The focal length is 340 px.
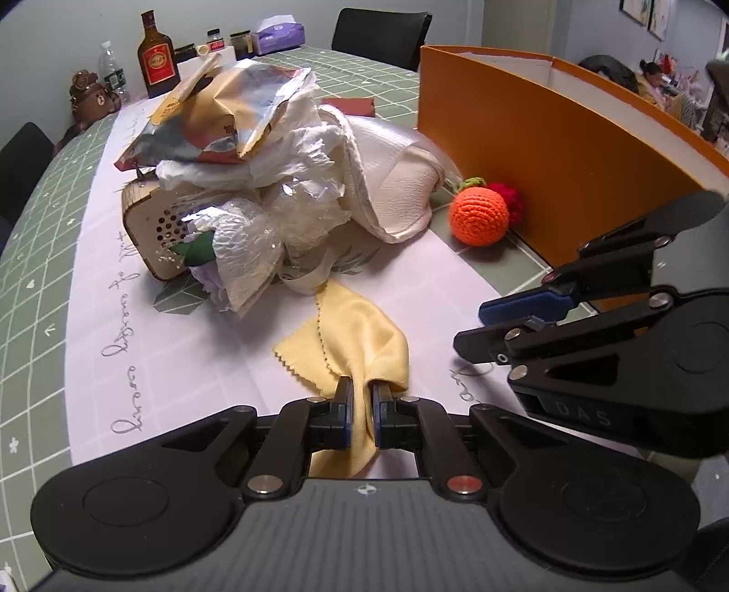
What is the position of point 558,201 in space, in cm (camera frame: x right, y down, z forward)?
(12.7, -6.7, 19.1)

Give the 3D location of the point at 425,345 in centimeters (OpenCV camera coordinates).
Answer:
(3.3, 2.3, 18.6)

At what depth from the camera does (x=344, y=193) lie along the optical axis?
0.192 metres

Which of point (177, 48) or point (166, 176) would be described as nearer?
point (166, 176)

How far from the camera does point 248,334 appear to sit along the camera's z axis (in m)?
0.193

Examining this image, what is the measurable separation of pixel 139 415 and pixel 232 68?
208 mm

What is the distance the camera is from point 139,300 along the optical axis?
21.1 cm

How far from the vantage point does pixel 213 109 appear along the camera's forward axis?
0.143 meters

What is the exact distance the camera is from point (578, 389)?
0.257 ft

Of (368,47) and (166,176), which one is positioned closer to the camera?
(166,176)

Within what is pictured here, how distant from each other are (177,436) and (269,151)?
0.491 ft

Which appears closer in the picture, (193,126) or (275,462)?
(275,462)

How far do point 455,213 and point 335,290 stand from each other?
9.5 centimetres

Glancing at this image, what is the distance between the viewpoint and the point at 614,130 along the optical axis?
0.130m

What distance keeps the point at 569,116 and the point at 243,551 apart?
23.2cm

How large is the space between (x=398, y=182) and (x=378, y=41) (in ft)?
2.225

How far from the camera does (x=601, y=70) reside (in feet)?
4.911

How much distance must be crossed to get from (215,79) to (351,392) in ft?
0.596

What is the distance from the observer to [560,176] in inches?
7.13

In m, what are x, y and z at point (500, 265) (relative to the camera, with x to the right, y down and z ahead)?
(0.093, -0.027, 0.223)

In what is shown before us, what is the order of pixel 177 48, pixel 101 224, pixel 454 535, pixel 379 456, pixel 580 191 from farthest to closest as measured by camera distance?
pixel 177 48, pixel 101 224, pixel 580 191, pixel 379 456, pixel 454 535

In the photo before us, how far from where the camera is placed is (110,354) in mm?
184

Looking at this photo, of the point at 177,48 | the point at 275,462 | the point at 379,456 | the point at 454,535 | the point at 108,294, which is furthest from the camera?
the point at 177,48
